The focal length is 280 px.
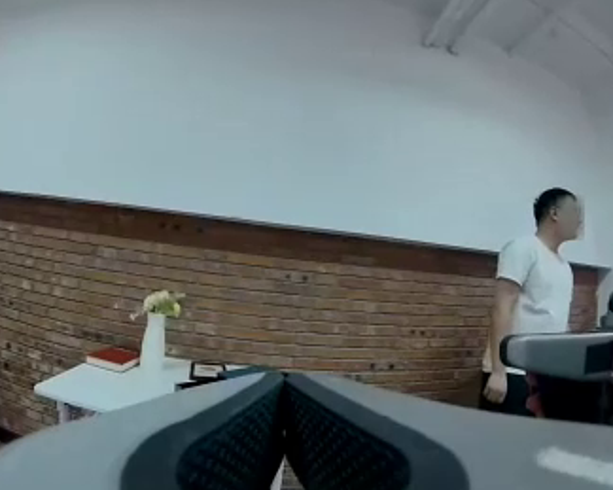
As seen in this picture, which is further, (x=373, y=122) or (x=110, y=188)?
(x=373, y=122)

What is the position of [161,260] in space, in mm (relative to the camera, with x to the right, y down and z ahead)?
(-687, 76, 1260)

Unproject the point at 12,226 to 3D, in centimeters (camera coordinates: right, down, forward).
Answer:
(-160.0, -9.2, 110.1)

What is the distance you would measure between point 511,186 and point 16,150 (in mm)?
2843

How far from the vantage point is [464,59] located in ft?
5.457

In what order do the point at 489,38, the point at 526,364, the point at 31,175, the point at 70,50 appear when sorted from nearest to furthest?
the point at 526,364
the point at 31,175
the point at 70,50
the point at 489,38

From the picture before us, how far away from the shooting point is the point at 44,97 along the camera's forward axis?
3.547ft

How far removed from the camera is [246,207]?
1.235 metres

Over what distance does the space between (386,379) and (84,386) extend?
4.351 ft

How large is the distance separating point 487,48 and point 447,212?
1.494 meters

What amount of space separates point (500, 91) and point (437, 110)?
680mm

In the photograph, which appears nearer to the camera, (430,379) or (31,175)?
(31,175)

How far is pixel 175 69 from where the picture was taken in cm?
125.1

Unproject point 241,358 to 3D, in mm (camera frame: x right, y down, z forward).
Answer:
(-298, 535, 1269)

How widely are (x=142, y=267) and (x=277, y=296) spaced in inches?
26.13

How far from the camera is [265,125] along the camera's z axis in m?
1.305

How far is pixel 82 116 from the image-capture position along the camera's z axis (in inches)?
44.09

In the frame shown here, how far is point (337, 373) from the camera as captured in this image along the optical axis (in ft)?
4.422

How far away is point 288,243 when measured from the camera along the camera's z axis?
139.3 centimetres

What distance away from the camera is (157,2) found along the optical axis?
50.53 inches

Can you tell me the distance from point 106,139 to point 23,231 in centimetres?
71.5

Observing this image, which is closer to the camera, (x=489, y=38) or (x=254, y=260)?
(x=254, y=260)

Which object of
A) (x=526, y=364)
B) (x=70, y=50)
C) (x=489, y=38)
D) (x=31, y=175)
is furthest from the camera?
(x=489, y=38)
